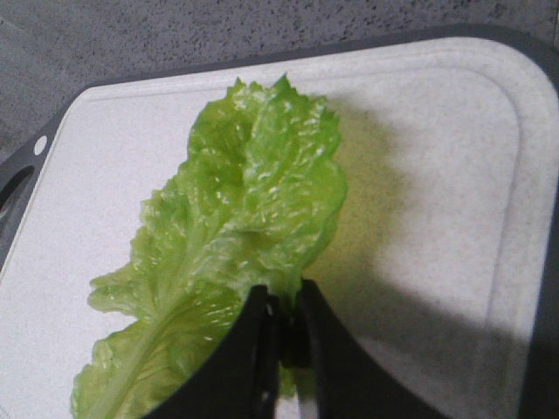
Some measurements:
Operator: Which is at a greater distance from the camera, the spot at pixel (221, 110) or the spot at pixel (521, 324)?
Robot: the spot at pixel (221, 110)
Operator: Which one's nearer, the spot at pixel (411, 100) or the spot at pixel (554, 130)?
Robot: the spot at pixel (554, 130)
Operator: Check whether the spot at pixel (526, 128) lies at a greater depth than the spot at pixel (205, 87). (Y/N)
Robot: N
